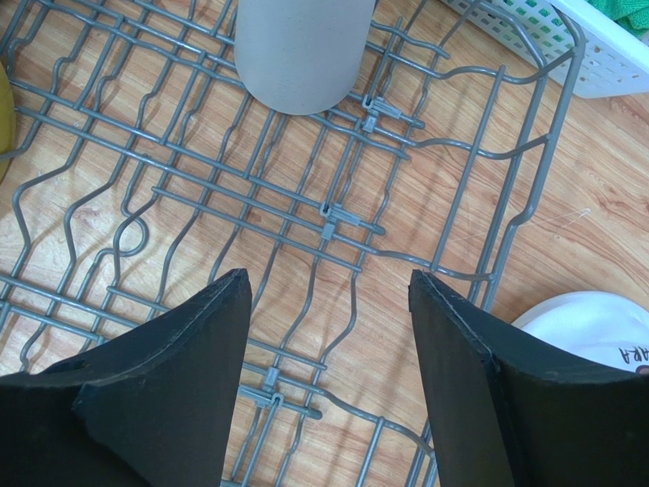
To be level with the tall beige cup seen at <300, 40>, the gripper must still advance 0.135 metres.
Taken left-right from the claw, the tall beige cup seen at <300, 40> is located 0.016 metres left.
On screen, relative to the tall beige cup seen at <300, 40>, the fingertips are lower.
